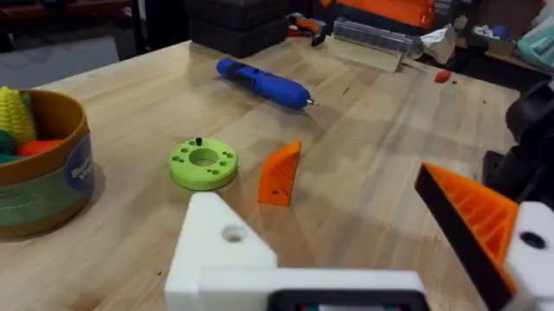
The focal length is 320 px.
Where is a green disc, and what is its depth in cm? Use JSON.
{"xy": [202, 159], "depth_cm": 43.4}
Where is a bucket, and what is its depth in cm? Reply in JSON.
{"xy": [47, 180], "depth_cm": 28.2}
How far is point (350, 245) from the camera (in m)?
0.354
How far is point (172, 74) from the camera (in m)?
0.639
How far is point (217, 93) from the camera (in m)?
0.599
